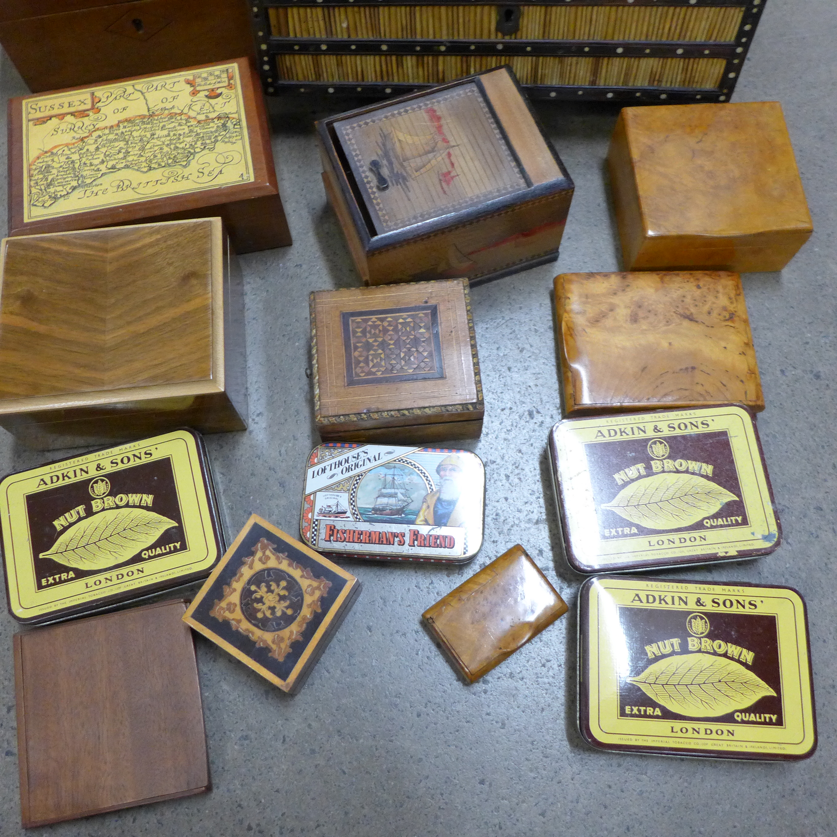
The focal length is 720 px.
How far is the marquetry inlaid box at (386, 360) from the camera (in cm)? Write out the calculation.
Opposite edges: (311, 362), (478, 363)
Actual size ≈ 8.5 cm
Apparent size = √((478 - 311)² + (363 - 362)²) = 167 px
Distance from the camera = focal length × actual size / apparent size = 720 × 8.5 / 167 = 36.6 cm
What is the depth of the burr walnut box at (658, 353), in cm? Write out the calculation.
Opposite edges: (558, 344), (753, 344)
Actual size ≈ 10.3 cm
Apparent size = 753 - 558 = 195 px
Distance from the camera = focal length × actual size / apparent size = 720 × 10.3 / 195 = 38.0 cm
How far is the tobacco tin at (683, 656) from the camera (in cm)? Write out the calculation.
Opposite edges: (578, 670), (812, 670)
Actual size ≈ 10.8 cm
Apparent size = 812 - 578 = 234 px
Distance from the camera = focal length × actual size / apparent size = 720 × 10.8 / 234 = 33.2 cm
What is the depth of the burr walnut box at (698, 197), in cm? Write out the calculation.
Opposite edges: (611, 187), (802, 187)
Actual size ≈ 10.5 cm
Apparent size = 802 - 611 = 191 px
Distance from the camera = focal length × actual size / apparent size = 720 × 10.5 / 191 = 39.6 cm
